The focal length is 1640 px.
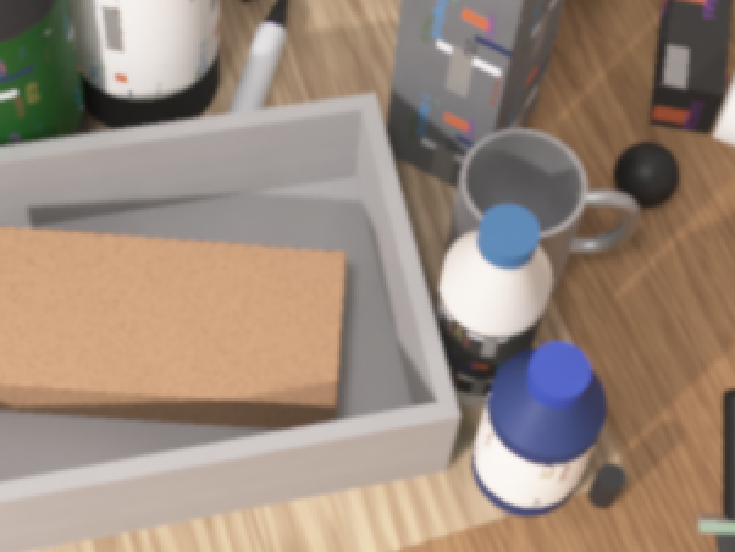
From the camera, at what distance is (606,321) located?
0.949 meters

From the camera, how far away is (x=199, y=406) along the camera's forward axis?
0.877 metres

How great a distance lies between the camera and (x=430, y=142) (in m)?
0.956

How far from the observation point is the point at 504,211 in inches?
31.63

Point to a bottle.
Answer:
(492, 299)

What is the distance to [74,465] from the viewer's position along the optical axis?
88.4cm

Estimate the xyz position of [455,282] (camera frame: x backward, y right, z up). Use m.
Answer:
(-0.827, 0.044, -0.003)

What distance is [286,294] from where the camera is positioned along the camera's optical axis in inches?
35.32

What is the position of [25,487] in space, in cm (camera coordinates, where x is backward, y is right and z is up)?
(-80.1, -16.3, -10.1)

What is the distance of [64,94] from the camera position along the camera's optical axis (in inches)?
35.52

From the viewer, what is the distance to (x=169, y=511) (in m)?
0.858
